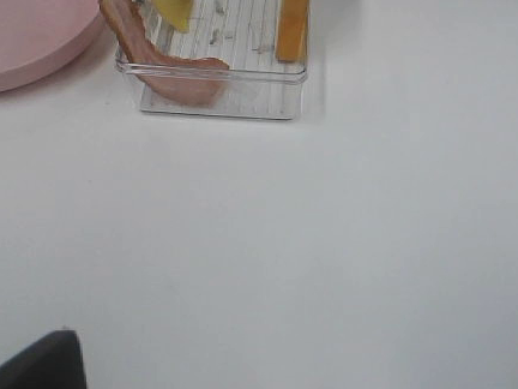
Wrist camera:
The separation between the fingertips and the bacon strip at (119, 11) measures 36cm.
